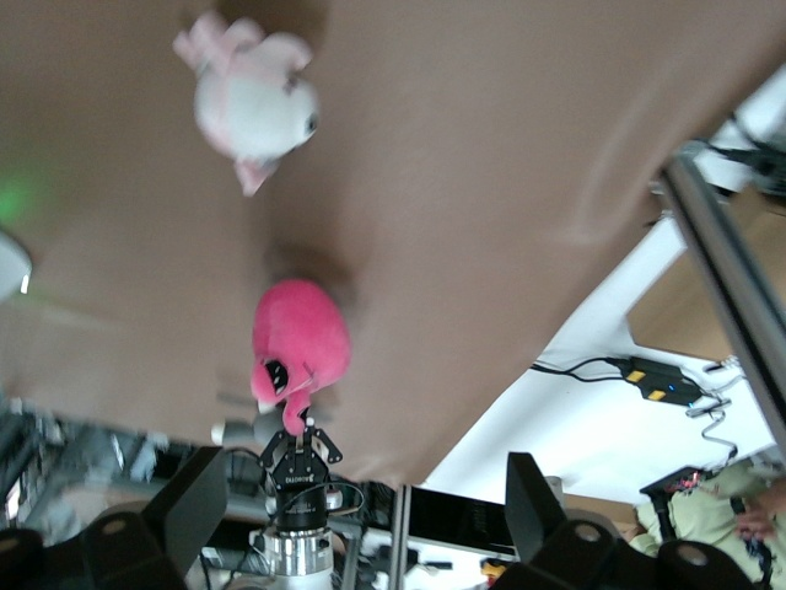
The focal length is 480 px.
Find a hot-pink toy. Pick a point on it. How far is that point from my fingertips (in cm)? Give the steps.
Where the fingertips would meet: pixel (366, 480), depth ≈ 16.4 cm
Hot-pink toy: pixel (300, 343), depth ≈ 66.9 cm
Ahead = object depth - fingertip depth = 66.9 - 16.4 = 50.5 cm
Right of the fingertips ≈ -12.5 cm
Down from the fingertips ≈ -0.1 cm
Straight-line distance = √(ahead² + right² + down²) = √(50.5² + (-12.5)² + (-0.1)²) = 52.0 cm
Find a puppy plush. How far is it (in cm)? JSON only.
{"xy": [251, 103], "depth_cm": 44.6}
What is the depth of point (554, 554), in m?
0.099
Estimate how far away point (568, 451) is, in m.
1.172
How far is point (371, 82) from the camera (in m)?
0.544
